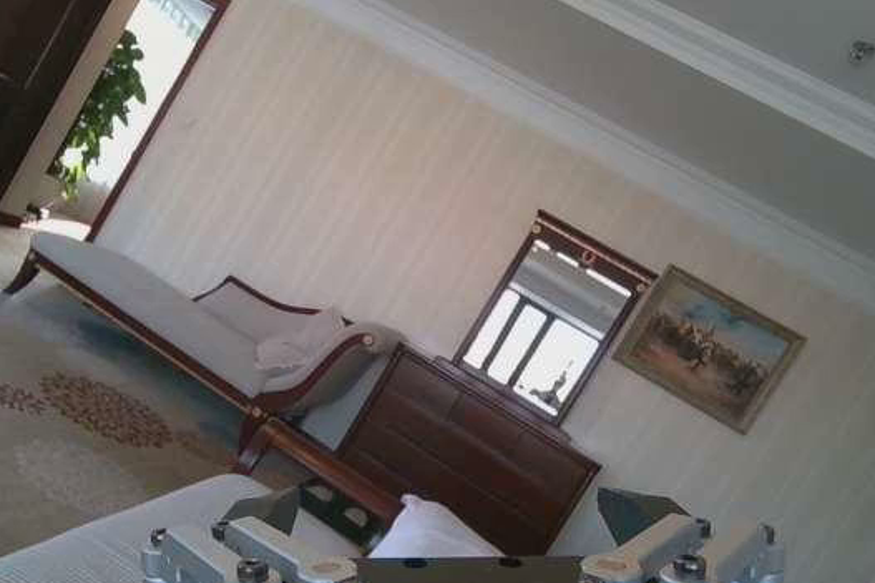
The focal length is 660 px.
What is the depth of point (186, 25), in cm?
451.3
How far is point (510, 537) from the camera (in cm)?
320.5
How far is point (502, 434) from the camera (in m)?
3.223
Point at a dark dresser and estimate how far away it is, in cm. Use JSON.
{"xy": [439, 437], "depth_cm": 326.7}
